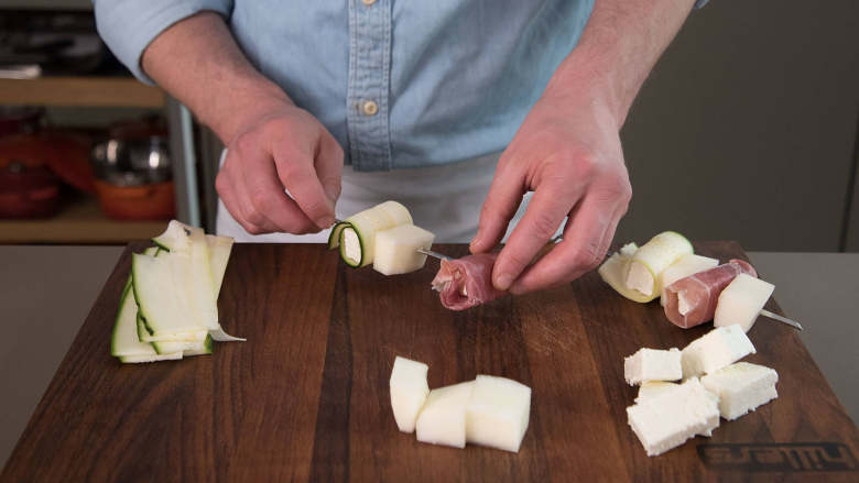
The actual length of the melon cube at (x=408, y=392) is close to 4.2 centimetres.
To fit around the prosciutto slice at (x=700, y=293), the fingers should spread 3.0 centimetres.
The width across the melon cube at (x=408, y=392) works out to 2.2 centimetres.
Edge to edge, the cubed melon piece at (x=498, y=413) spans 3.6 centimetres.
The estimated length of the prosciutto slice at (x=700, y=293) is 6.4 centimetres.
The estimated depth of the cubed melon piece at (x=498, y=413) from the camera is 71.7 centimetres.
